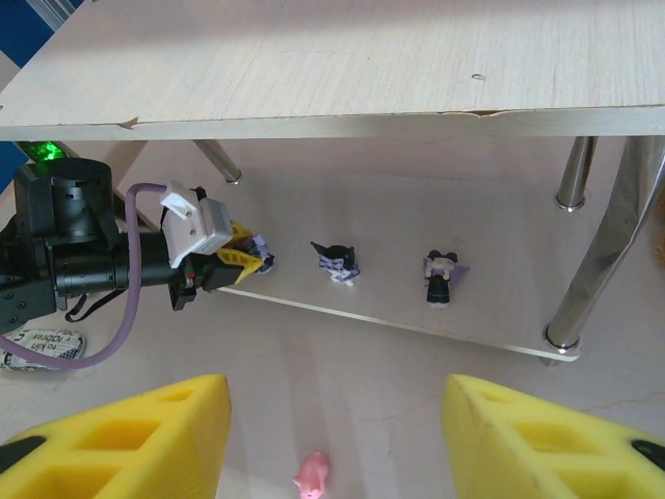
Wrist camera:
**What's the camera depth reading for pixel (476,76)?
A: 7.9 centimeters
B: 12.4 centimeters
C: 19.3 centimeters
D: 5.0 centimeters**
C

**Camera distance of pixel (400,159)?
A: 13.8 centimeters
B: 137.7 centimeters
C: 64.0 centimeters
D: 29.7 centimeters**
C

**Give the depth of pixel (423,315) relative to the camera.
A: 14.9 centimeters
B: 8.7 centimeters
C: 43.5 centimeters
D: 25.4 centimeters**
C

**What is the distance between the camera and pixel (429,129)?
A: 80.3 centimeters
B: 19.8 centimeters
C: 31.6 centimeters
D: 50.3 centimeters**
B

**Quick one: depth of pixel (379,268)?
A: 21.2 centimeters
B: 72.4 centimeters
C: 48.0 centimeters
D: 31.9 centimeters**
C

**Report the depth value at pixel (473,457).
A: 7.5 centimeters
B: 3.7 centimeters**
A

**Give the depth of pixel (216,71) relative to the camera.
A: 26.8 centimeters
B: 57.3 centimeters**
A

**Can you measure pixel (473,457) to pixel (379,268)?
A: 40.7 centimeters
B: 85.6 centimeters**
A

